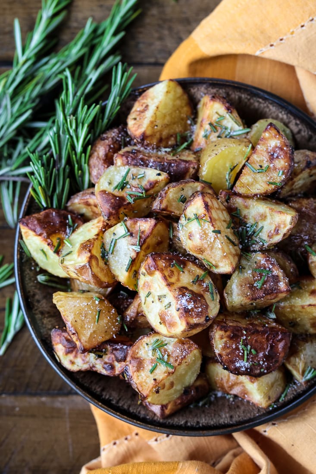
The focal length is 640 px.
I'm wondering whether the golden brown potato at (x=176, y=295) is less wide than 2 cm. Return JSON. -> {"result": false}
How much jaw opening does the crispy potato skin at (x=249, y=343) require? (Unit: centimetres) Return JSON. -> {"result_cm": 4}
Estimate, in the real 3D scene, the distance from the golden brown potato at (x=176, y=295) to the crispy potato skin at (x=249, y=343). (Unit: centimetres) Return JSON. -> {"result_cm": 5}
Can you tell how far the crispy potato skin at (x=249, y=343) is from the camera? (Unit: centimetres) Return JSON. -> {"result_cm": 37}
